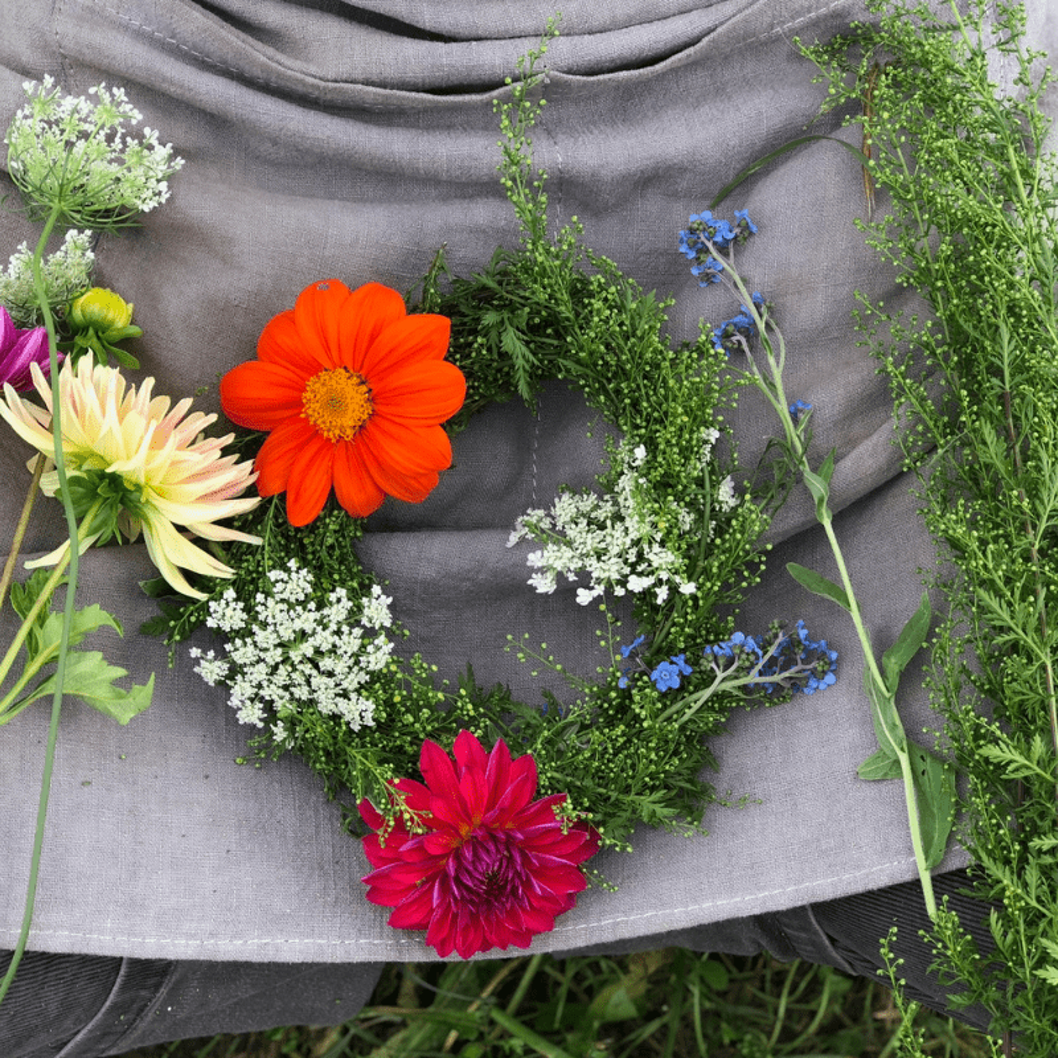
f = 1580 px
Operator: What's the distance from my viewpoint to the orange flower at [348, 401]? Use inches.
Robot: Its depth is about 19.4 in.
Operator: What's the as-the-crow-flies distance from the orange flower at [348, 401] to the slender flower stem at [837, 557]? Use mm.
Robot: I get 160 mm.
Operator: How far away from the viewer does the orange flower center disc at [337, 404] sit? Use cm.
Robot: The depth is 49.3 cm.
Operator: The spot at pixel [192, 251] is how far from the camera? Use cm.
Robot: Close to 51.9 cm.
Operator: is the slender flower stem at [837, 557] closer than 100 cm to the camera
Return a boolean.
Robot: True
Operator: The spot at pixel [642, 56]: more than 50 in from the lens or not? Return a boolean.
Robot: False
